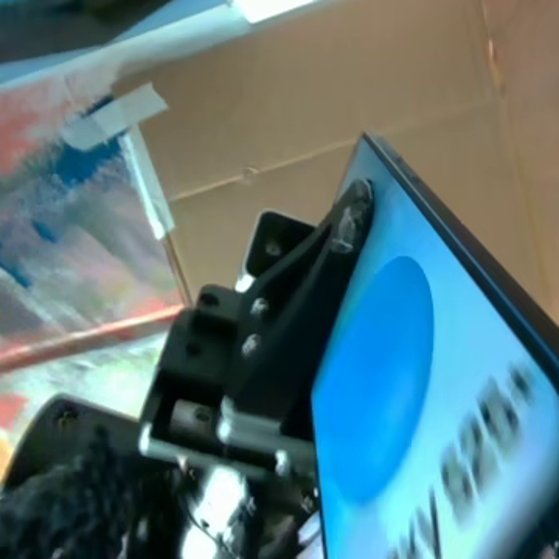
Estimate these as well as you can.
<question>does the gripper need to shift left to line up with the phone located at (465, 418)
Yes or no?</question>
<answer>no</answer>
